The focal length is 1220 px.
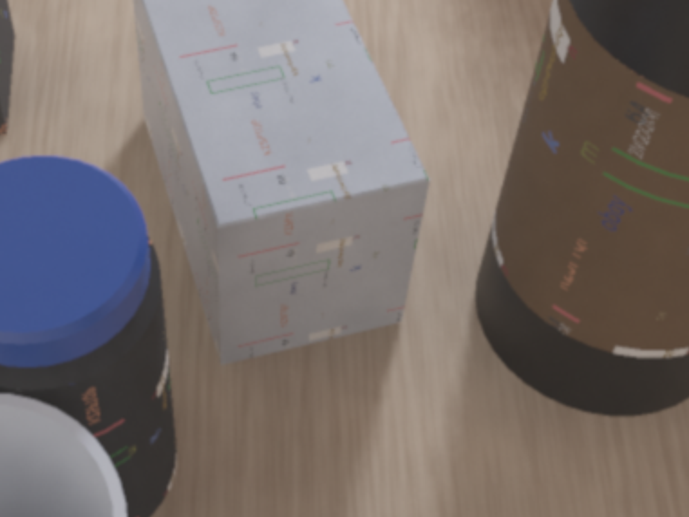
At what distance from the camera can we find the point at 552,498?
0.41m

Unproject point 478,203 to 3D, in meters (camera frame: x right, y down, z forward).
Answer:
(0.051, -0.022, 0.482)

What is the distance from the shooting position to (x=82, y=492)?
1.027 feet

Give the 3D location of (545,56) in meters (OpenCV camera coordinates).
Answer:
(0.056, -0.057, 0.350)

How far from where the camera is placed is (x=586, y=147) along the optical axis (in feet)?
1.12

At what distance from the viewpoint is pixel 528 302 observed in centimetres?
40.6

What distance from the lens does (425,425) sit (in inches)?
16.74

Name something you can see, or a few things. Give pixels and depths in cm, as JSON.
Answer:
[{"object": "box", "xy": [275, 145], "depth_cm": 38.3}, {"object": "jar", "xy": [56, 308], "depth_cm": 28.9}]

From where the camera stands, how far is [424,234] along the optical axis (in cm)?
47.1

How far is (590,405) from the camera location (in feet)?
1.41

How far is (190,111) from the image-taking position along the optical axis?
389 millimetres
